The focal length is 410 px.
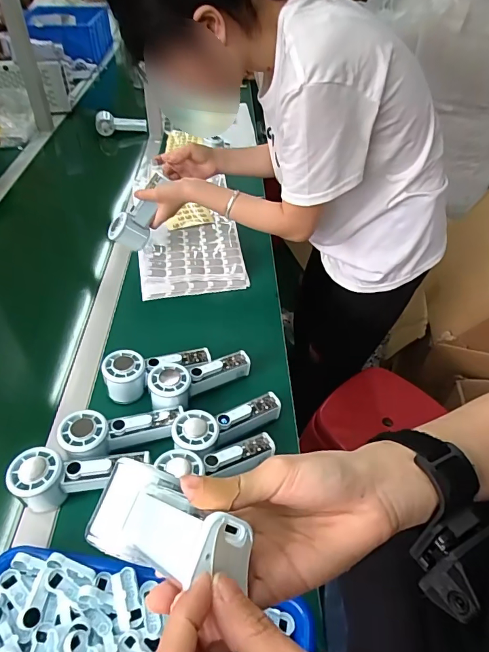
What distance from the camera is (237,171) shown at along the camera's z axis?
0.86 meters

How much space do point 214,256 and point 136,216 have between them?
0.555 ft

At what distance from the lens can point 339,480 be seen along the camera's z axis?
0.22 m

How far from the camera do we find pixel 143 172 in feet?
3.66

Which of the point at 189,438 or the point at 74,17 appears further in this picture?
the point at 74,17

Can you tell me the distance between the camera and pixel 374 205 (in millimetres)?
779

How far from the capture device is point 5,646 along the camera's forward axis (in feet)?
1.22

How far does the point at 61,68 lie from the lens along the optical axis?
135.5 centimetres

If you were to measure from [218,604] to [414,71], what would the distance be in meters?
0.72

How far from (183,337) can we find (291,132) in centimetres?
38.0

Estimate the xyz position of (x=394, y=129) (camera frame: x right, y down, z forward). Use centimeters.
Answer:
(24.3, -31.8, 67.0)

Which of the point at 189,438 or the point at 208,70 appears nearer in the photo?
the point at 189,438

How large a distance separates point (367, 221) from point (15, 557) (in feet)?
2.50

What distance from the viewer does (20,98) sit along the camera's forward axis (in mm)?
1344

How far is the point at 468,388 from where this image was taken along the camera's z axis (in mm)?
1153

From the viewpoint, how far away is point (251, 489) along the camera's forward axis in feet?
0.70

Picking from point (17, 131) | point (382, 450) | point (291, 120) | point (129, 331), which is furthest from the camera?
point (17, 131)

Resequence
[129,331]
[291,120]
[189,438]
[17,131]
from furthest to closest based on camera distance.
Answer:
[17,131]
[129,331]
[291,120]
[189,438]

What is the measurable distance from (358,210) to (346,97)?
0.23 metres

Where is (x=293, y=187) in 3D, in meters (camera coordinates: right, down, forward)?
(0.079, -0.226, 0.677)

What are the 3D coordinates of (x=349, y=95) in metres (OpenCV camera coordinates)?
(0.150, -0.329, 0.591)

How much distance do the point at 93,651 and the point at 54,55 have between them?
153.8 centimetres

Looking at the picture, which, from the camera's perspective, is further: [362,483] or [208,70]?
[208,70]
